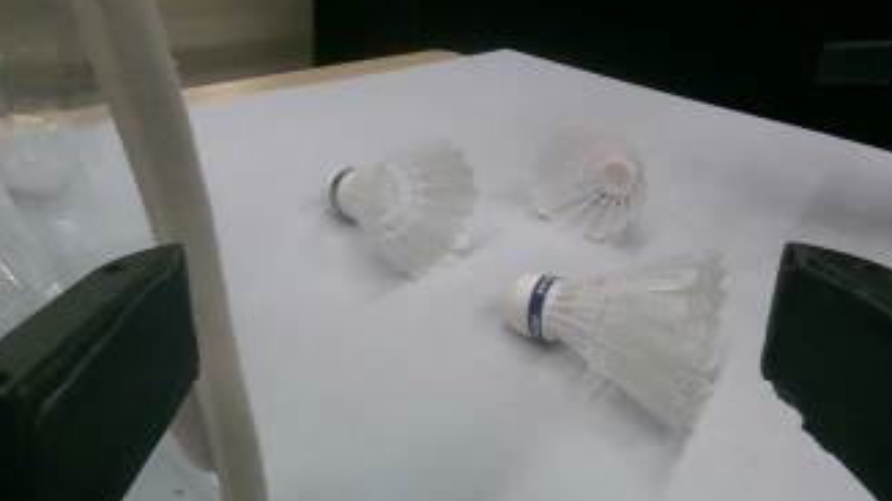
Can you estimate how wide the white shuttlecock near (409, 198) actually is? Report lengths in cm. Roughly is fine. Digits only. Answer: 6
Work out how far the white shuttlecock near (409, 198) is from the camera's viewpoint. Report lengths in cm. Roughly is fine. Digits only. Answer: 29
